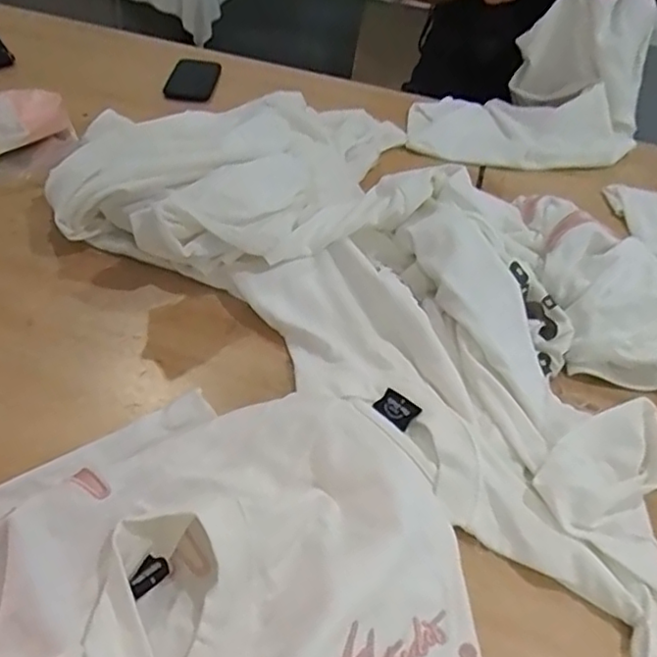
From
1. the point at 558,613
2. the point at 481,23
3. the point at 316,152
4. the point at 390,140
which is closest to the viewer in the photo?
the point at 558,613

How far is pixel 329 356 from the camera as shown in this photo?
59.7 cm

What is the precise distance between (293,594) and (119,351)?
290 millimetres

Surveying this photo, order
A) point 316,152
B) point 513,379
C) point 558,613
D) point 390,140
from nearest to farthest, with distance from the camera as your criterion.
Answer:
point 558,613 < point 513,379 < point 316,152 < point 390,140

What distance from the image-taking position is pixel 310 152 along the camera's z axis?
0.826 metres

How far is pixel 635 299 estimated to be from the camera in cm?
63.3

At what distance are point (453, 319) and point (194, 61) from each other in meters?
0.714

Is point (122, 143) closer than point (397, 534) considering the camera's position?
No

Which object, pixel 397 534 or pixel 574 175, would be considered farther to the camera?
pixel 574 175

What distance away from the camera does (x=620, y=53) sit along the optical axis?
1018mm

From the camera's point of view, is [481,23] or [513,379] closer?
[513,379]

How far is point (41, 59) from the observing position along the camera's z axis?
3.628ft

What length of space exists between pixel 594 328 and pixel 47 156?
2.187ft

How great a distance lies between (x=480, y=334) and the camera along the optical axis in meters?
0.588

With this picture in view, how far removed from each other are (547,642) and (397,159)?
662 mm

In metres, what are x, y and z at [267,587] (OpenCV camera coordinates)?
(-0.043, 0.179, 0.428)

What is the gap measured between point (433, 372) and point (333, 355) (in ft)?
0.306

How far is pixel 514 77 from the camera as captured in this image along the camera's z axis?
113.6 centimetres

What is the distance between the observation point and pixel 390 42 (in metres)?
1.761

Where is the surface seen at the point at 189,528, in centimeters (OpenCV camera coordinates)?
(-10.2, 14.7, 45.0)

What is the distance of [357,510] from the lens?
1.532 feet

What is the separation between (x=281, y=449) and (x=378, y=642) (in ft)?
0.517

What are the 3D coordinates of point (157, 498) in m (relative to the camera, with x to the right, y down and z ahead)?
(-0.129, 0.128, 0.458)
